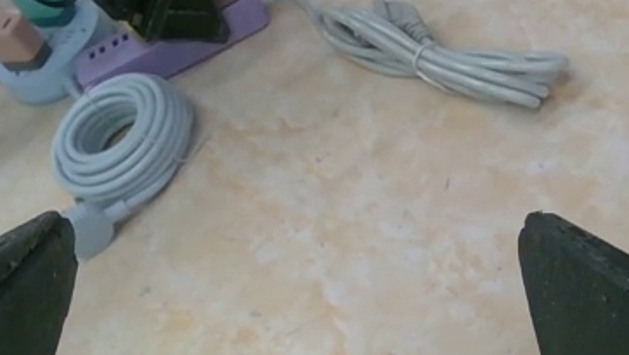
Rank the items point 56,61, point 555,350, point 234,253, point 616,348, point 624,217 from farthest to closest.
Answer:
point 56,61 > point 234,253 > point 624,217 > point 555,350 > point 616,348

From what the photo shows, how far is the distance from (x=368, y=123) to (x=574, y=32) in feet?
0.499

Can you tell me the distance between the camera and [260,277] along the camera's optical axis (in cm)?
46.9

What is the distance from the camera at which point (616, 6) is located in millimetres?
498

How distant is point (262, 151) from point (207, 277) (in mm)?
100

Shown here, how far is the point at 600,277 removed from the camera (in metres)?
0.111

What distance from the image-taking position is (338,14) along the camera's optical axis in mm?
523

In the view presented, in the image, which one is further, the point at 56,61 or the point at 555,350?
the point at 56,61

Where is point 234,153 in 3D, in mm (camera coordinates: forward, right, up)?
(541, -57, 18)

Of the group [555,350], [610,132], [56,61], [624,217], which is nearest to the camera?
[555,350]

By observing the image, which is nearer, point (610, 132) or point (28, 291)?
point (28, 291)

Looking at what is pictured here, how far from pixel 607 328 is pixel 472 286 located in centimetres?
31.3

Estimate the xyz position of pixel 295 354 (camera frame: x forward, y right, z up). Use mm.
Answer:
(430, -11, -99)

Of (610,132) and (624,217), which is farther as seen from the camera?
(610,132)

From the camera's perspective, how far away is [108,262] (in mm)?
522

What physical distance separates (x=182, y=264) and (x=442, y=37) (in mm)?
242

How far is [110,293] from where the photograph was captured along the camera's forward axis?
0.504 meters

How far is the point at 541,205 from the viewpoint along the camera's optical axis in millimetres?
430

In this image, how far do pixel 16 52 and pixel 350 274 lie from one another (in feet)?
1.226

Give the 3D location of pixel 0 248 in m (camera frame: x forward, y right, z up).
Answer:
(0.120, -0.050, -0.011)

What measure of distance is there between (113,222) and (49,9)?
0.781 feet

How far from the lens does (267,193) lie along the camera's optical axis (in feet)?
1.664

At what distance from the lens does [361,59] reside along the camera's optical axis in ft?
1.768
